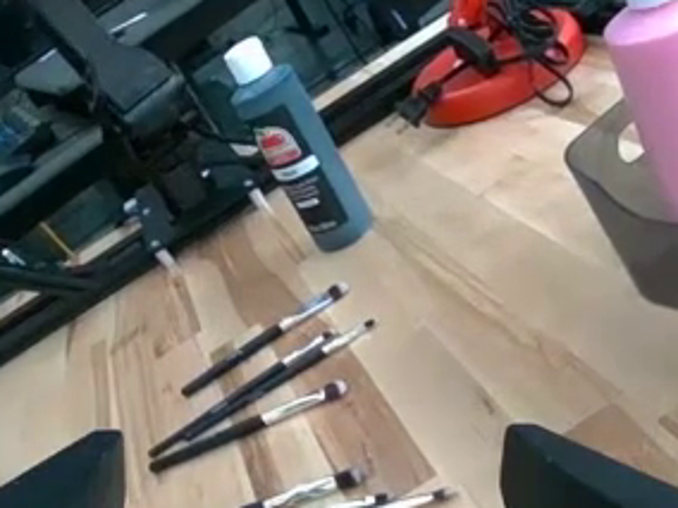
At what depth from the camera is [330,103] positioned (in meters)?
0.830

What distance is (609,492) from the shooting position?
3.30 inches

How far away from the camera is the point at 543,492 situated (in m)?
0.095

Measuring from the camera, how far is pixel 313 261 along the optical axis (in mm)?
602

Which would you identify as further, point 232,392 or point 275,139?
point 275,139

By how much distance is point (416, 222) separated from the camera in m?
0.574

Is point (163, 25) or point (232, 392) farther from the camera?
point (163, 25)

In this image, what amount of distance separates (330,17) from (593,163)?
152.44 inches

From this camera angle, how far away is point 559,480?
0.091 metres

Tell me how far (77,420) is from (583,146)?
0.411 meters

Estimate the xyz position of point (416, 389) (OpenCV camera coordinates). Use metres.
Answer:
(0.041, 0.074, 0.420)

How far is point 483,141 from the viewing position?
629mm

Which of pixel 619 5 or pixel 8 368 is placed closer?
pixel 619 5

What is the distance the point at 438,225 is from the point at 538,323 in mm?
151

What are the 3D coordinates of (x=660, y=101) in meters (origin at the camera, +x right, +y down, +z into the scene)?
(0.117, -0.055, 0.304)

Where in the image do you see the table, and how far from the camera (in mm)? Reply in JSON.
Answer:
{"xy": [311, 466], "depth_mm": 407}

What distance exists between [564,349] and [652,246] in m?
0.066

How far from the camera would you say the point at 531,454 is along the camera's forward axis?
98 millimetres
